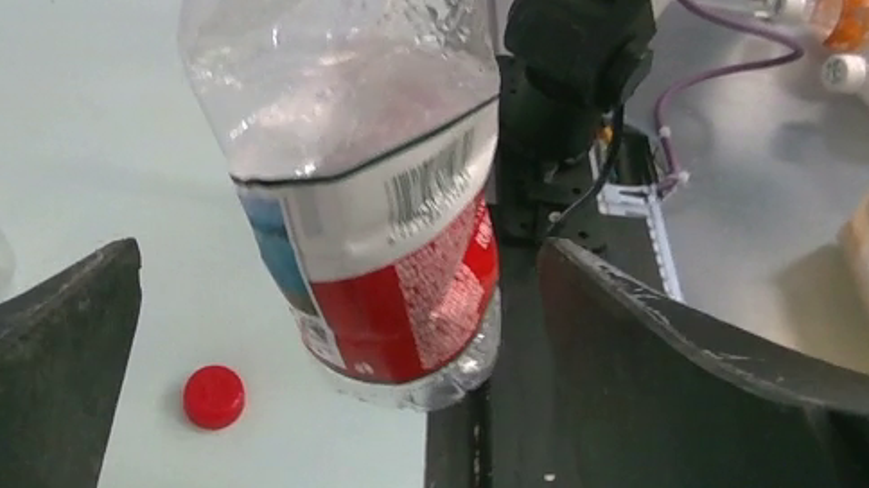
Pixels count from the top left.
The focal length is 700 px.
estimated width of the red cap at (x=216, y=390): 31 mm
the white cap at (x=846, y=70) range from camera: 573 mm
